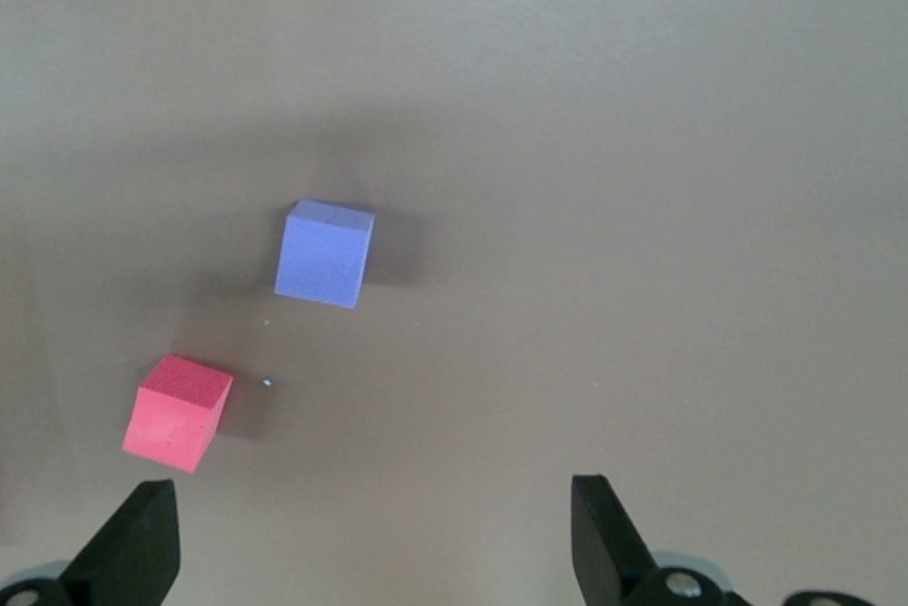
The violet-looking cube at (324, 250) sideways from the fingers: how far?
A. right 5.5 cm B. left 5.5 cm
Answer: B
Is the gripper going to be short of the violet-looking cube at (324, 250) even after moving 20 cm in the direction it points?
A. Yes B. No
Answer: A
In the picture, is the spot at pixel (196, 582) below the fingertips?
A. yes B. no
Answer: A
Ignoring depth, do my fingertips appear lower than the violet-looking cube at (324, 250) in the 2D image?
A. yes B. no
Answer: A
